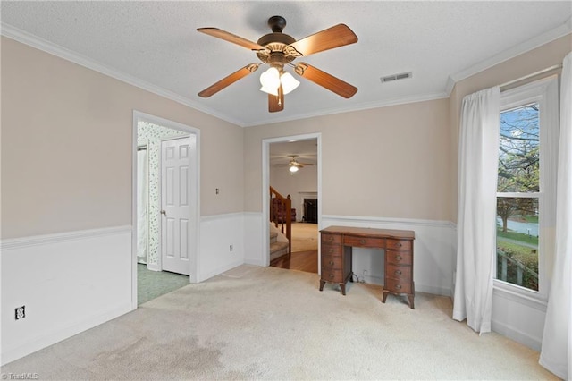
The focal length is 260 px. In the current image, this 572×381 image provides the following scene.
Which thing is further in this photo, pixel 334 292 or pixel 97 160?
pixel 334 292

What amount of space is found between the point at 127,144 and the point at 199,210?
4.27 feet

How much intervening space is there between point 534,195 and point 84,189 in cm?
398

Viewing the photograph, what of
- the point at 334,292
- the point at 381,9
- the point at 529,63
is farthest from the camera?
the point at 334,292

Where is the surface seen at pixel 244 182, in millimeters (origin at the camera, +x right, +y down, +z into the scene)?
(-759, -139, 4684)

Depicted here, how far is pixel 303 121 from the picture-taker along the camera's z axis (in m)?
4.13

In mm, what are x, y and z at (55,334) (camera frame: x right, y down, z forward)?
(-1953, 1217, 2176)

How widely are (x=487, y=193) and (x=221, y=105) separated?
334 centimetres

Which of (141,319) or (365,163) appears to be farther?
(365,163)

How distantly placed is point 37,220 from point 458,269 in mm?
3825

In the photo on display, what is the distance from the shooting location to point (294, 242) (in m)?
6.57

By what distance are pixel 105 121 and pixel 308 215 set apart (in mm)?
9179

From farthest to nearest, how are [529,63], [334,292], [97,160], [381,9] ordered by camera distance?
[334,292] > [97,160] > [529,63] > [381,9]

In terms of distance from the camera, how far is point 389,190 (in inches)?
139

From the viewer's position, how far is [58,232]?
2227mm

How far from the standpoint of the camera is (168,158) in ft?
13.6

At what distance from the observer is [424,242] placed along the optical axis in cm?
334

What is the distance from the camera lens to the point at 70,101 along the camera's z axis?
2.32 metres

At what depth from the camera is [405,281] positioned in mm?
2877

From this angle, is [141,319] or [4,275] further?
[141,319]

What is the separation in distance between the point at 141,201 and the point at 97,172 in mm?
2133

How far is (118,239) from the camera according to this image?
2678 millimetres

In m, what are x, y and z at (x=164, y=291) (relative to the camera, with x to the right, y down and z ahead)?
(-1.60, 1.33, 3.38)
